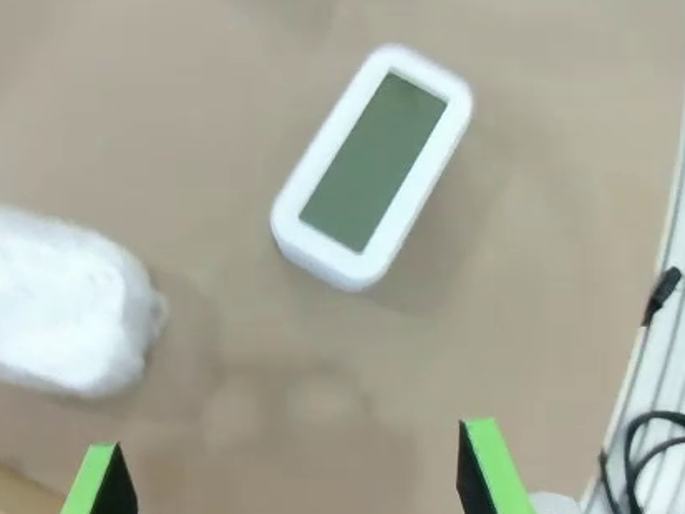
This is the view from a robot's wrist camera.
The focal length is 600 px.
real distance point column 307, row 279 to point column 233, row 155:
9.4cm
point column 369, row 196 camera depth:
33.0cm
depth at point column 307, row 279:
36.6cm
point column 233, row 155 camera depth:
37.8cm
point column 264, row 448 camera depth:
34.4cm
